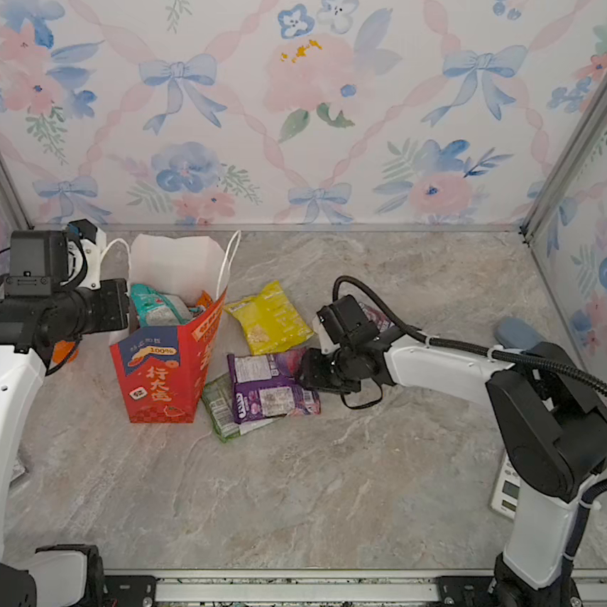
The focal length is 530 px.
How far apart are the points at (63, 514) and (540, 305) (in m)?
0.989
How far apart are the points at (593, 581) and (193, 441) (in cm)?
64.2
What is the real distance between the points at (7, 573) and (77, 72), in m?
0.847
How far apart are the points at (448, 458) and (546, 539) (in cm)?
30.7
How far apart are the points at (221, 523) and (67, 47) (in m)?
0.848
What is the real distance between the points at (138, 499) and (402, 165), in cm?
84.1
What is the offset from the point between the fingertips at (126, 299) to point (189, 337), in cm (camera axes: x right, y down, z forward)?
9.3, 5.4, -1.5
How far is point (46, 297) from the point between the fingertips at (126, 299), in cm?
21.7
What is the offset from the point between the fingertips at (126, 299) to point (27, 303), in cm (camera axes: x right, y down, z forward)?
-4.0, -0.5, -25.6
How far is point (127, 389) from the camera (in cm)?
82.6
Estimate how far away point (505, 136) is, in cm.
108.4
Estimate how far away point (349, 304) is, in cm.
79.1
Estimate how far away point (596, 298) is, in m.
1.049
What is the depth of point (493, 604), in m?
0.742
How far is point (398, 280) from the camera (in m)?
1.140
